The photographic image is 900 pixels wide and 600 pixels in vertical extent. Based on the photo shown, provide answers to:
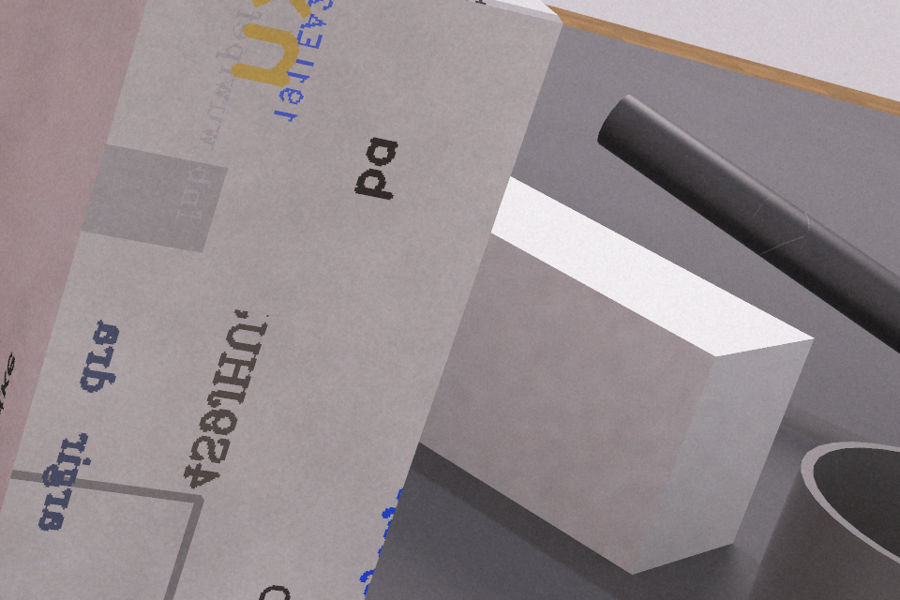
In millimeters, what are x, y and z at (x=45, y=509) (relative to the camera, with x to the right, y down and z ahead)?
(-57, 30, 339)

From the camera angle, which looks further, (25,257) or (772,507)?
(772,507)

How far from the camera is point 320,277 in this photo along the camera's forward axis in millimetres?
339

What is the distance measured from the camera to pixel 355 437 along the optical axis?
1.153 feet

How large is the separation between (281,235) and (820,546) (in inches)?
9.15

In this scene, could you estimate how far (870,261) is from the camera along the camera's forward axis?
0.83 metres

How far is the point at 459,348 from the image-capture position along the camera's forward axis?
0.69m

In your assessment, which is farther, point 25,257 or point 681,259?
point 681,259

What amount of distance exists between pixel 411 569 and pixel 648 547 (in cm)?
7.8

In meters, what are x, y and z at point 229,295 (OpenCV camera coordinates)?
(-0.031, -0.001, 0.335)

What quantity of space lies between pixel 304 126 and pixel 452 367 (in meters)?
0.37

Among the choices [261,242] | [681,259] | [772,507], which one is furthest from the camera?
[681,259]

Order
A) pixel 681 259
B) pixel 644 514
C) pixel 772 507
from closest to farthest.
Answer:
pixel 644 514, pixel 772 507, pixel 681 259

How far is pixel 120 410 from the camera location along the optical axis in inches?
13.26

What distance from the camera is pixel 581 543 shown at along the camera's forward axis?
675 mm

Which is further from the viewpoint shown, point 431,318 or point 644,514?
point 644,514

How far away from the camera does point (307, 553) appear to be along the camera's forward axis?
0.36 meters

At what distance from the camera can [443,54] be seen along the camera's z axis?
33.1cm

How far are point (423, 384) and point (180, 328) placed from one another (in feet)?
0.13

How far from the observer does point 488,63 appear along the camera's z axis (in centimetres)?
33.4

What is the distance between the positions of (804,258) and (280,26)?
535 mm

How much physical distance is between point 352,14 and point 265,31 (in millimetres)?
12

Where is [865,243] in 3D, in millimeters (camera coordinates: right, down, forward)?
(192, -26, 1105)
